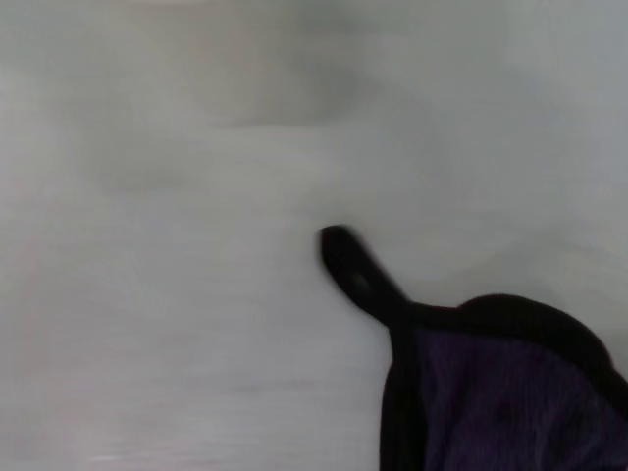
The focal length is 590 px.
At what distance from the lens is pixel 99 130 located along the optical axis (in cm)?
22.4

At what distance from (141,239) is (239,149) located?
0.161ft

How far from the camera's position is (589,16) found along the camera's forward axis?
0.252 metres

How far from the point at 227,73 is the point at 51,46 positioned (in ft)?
0.225

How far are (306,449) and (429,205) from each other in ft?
0.318

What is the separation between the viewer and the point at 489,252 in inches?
8.57

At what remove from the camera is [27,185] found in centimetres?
21.7

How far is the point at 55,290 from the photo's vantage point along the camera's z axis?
0.674ft

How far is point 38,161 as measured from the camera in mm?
220

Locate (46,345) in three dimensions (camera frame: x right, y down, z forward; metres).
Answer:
(-0.091, 0.036, 0.200)

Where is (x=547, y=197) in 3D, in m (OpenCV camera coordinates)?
(0.085, -0.015, 0.226)

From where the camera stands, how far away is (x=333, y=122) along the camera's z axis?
231mm

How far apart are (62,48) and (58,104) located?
24 millimetres

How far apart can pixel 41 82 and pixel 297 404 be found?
0.506 ft

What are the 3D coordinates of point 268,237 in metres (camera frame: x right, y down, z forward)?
(-0.019, 0.000, 0.215)

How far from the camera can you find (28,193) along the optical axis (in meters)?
0.216

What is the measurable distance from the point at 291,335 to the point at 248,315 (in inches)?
0.65

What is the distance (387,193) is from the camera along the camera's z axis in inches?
8.78
